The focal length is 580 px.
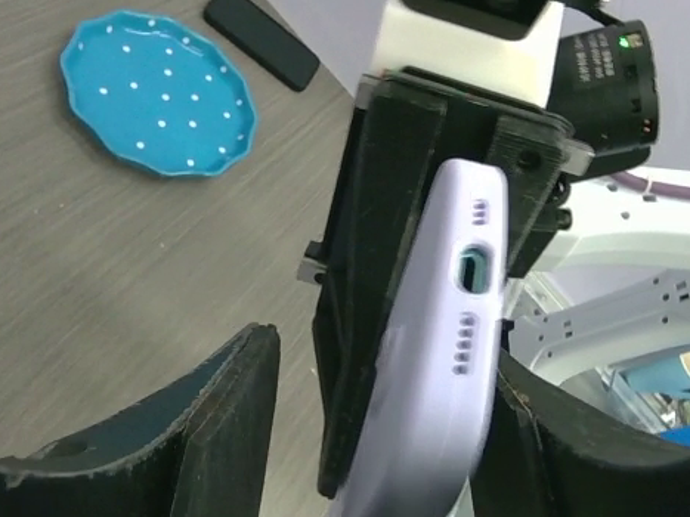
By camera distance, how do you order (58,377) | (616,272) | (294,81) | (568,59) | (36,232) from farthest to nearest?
(616,272) → (294,81) → (36,232) → (58,377) → (568,59)

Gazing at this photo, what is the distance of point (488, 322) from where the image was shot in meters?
0.096

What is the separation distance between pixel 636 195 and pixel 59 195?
18.19 inches

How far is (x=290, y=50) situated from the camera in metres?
0.751

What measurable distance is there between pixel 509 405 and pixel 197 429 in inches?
1.85

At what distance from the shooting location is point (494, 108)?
0.174m

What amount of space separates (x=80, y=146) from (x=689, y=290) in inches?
21.28

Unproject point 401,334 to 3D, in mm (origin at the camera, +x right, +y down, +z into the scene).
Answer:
(11, 15, 112)

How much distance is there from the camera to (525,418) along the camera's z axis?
0.271 feet

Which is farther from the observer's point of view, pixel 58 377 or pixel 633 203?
pixel 58 377

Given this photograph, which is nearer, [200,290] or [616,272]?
[200,290]

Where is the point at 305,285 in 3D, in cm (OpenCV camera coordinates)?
(-4.2, 3.0, 63.4)

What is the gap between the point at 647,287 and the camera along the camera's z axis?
1.528 ft

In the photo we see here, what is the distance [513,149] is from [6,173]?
47.5cm

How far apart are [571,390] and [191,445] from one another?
2.776 ft

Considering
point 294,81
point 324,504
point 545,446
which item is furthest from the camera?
point 294,81

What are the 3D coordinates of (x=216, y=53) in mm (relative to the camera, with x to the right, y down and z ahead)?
(-144, -231, 661)

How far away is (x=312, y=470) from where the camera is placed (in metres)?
0.554

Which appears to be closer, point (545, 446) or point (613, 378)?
point (545, 446)

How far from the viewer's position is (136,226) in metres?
0.551

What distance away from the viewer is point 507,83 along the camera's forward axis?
0.181m

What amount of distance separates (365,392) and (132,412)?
3.41 inches

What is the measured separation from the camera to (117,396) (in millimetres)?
484
